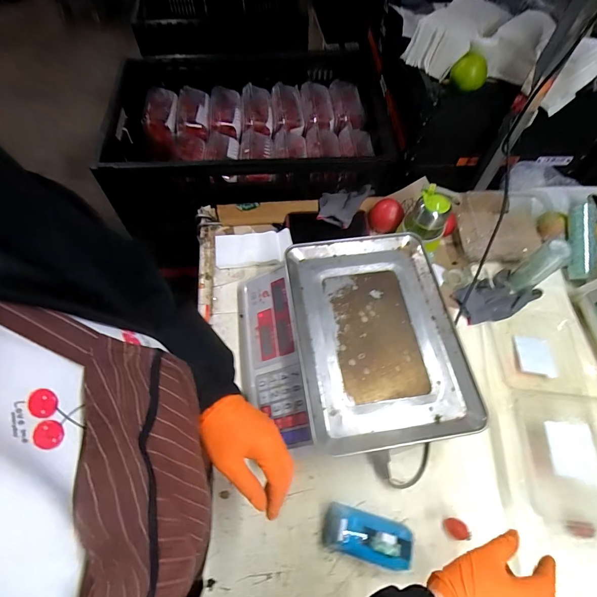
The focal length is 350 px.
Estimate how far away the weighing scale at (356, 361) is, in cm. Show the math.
Endpoints: (241, 375), (474, 376)
Actual size ≈ 37.5 cm
Apparent size = √((474 - 241)² + (376 - 375)²) = 233 px
Distance from the camera = focal length × actual size / apparent size = 350 × 37.5 / 233 = 56.3 cm
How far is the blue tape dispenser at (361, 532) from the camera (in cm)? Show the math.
Endpoints: (322, 523), (412, 553)
Actual size ≈ 12.8 cm
Apparent size = √((412 - 322)² + (553 - 523)²) = 95 px
Distance from the camera = focal length × actual size / apparent size = 350 × 12.8 / 95 = 47.2 cm
